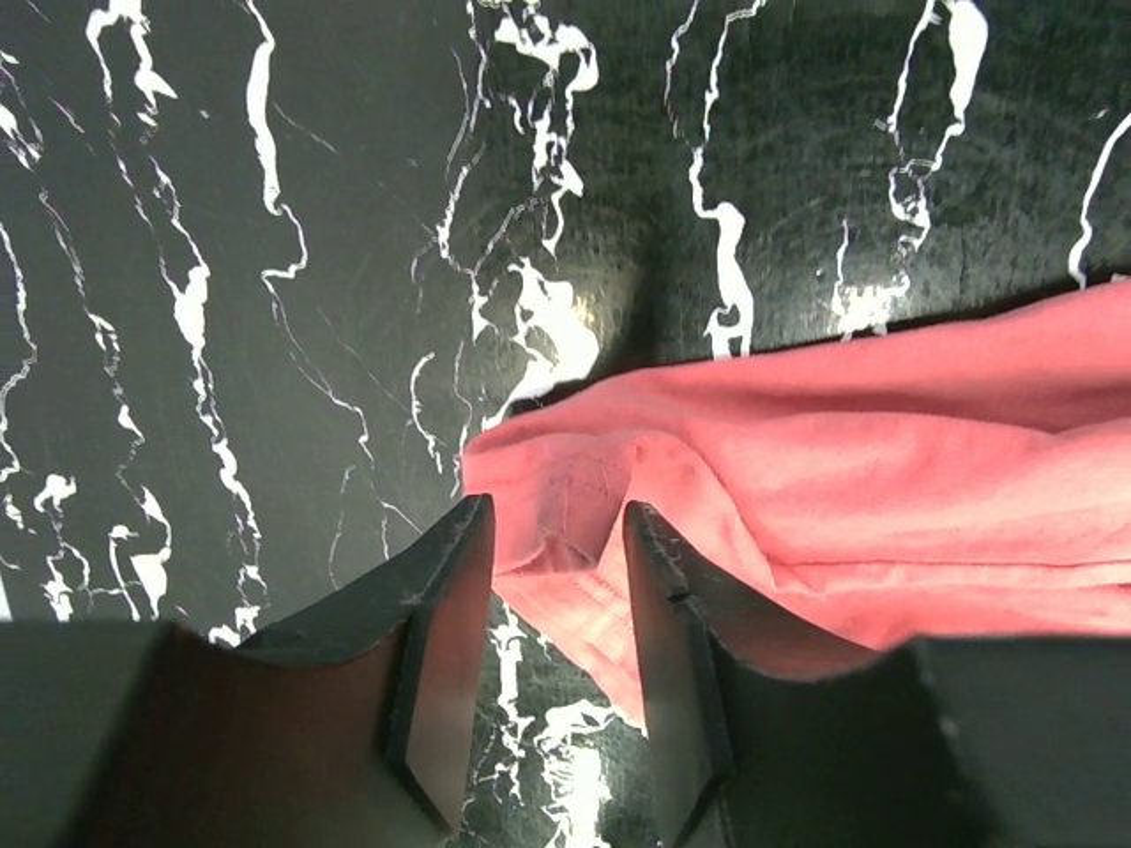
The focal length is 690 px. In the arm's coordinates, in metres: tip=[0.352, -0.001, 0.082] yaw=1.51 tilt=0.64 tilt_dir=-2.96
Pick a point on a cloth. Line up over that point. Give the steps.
Cloth: pixel (921, 481)
Going straight down, the gripper lands at: (562, 514)
Gap right in the image ≈ 0.085 m
Gap up in the image ≈ 0.001 m
Image right, in the arm's axes = (cos(yaw), sin(yaw)) = (cos(1.51), sin(1.51)) = (0.061, 0.998)
Image up, in the arm's axes = (-sin(yaw), cos(yaw)) = (-0.998, 0.061)
Move = gap right × image right + gap up × image up = 0.085 × (0.061, 0.998) + 0.001 × (-0.998, 0.061) = (0.004, 0.085) m
Target = tip + move = (0.352, -0.001) + (0.004, 0.085) = (0.356, 0.084) m
Length of the move = √(0.004² + 0.085²) = 0.085 m
Already lined up (within 0.02 m)? 0.085 ≥ 0.02, so no
